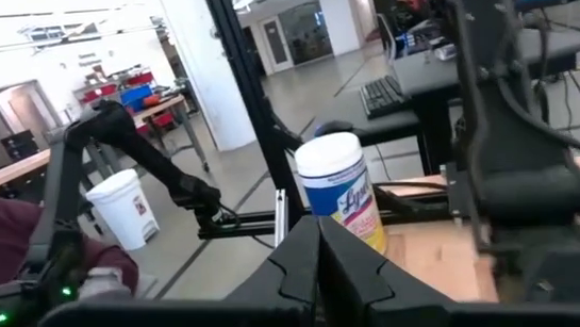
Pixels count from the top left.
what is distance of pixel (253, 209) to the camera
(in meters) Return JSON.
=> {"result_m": 2.892}
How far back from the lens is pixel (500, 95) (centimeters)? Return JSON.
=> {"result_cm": 27.2}
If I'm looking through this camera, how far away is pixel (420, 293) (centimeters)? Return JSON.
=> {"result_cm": 6.1}
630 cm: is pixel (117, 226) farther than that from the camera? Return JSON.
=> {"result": false}
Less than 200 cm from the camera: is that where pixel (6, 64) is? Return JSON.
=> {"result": false}
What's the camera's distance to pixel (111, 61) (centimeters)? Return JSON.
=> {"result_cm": 570.4}
